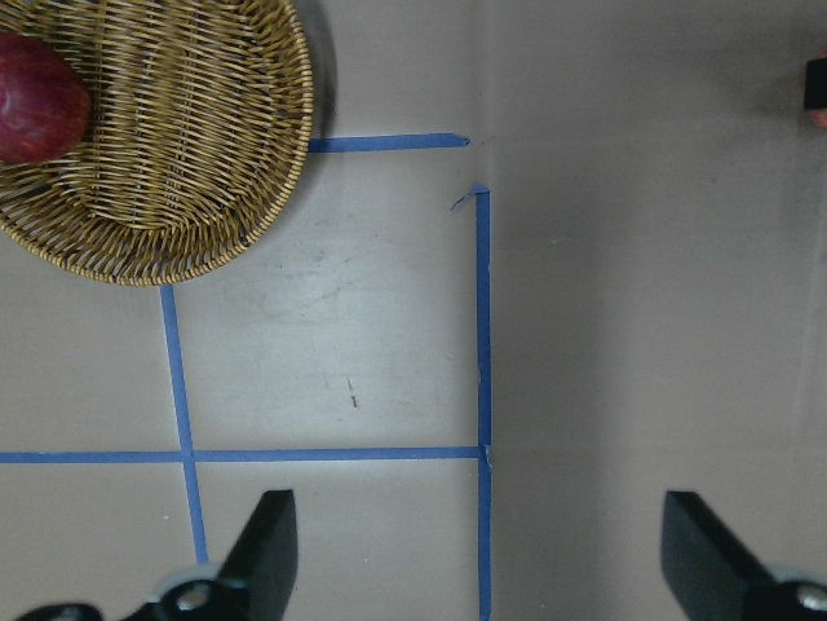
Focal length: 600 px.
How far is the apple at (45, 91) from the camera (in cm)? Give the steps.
True size: about 7.2 cm
Edge pixels: (45, 43), (45, 161)
Size in the image = 161 - 43 = 118 px
Depth = focal length * true size / size in the image = 600 * 7.2 / 118 = 36.6 cm
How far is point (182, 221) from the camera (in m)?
0.429
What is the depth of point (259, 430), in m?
0.475
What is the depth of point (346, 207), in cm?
43.1
